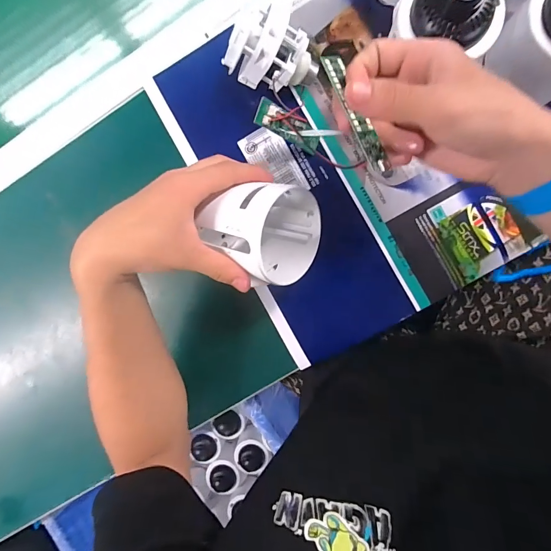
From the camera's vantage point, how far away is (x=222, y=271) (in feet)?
0.845

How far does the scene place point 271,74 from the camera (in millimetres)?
304

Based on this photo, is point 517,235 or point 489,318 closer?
point 517,235

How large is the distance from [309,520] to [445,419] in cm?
15.0

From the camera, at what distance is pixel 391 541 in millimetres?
248

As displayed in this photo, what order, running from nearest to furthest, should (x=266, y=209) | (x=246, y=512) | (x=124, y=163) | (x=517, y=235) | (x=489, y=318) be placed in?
(x=266, y=209) → (x=246, y=512) → (x=517, y=235) → (x=124, y=163) → (x=489, y=318)

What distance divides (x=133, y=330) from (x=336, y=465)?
21.4 centimetres

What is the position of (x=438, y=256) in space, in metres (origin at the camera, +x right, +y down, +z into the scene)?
(0.163, -0.021, 0.335)

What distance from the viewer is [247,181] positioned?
263 millimetres

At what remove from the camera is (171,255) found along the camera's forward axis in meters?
0.241

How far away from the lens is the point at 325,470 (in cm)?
30.7

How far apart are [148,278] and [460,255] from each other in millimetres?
317

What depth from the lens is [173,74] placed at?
0.349 metres

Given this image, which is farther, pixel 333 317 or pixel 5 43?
pixel 5 43

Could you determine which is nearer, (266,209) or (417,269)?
(266,209)

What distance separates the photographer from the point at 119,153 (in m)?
0.375

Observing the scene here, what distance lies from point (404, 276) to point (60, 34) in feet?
2.889

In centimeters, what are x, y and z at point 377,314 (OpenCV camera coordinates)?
(10.4, 3.8, 34.5)

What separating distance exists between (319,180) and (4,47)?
78.7 centimetres

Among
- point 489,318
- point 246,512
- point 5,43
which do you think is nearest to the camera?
point 246,512

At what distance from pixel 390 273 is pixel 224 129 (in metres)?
0.229

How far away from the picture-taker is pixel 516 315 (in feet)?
1.374

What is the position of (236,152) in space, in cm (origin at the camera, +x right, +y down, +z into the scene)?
(-4.1, -13.1, 35.0)
